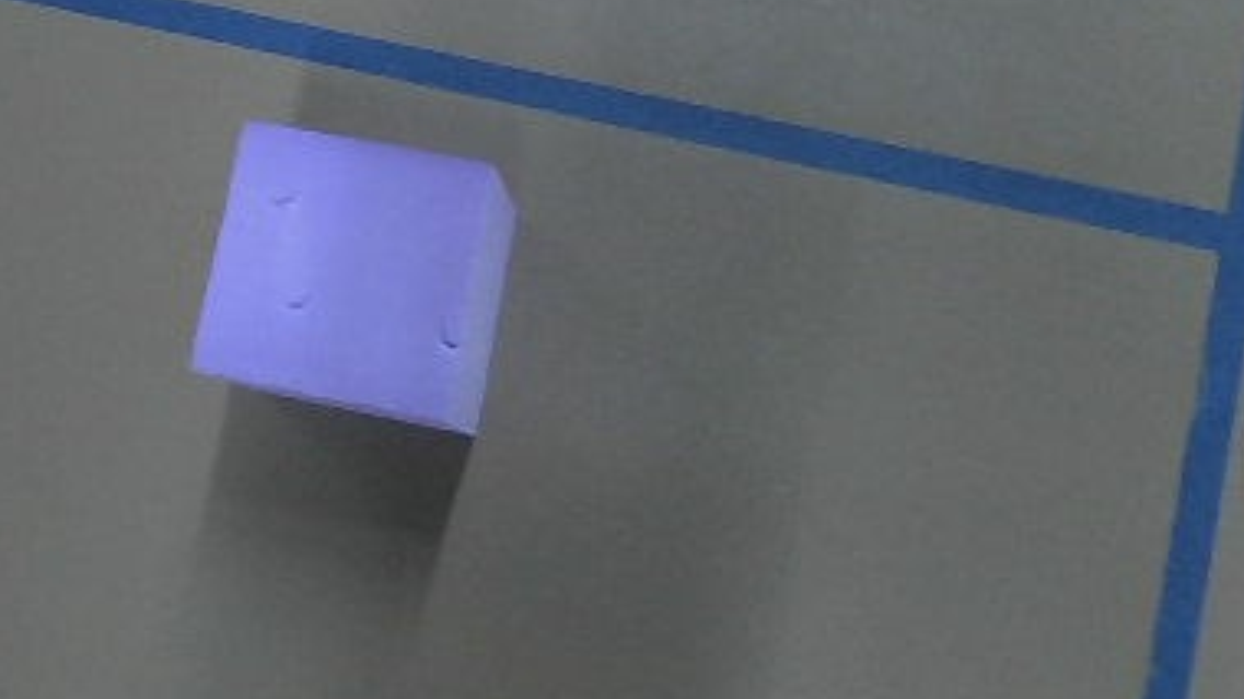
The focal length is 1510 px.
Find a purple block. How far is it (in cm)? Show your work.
Location: (362, 251)
Endpoints: (332, 406), (384, 145)
Size in the image = sqrt((384 - 332)^2 + (406 - 145)^2) = 266 px
Physical size ≈ 6.1 cm
Distance = focal length * physical size / size in the image = 1510 * 6.1 / 266 = 34.6 cm
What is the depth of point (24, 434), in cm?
41.4
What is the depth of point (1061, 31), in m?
0.40
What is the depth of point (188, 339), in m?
0.41
